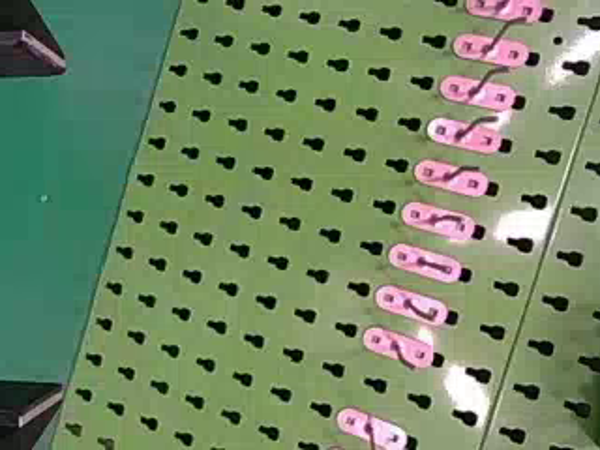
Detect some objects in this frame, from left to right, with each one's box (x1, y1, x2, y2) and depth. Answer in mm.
pink oval tag: [364, 328, 435, 369]; 484 mm
pink oval tag: [375, 285, 450, 326]; 489 mm
pink oval tag: [388, 244, 469, 283]; 491 mm
pink oval tag: [401, 202, 480, 240]; 481 mm
pink oval tag: [414, 159, 497, 197]; 480 mm
pink oval tag: [428, 118, 502, 154]; 478 mm
pink oval tag: [441, 75, 518, 112]; 485 mm
pink oval tag: [454, 34, 529, 68]; 475 mm

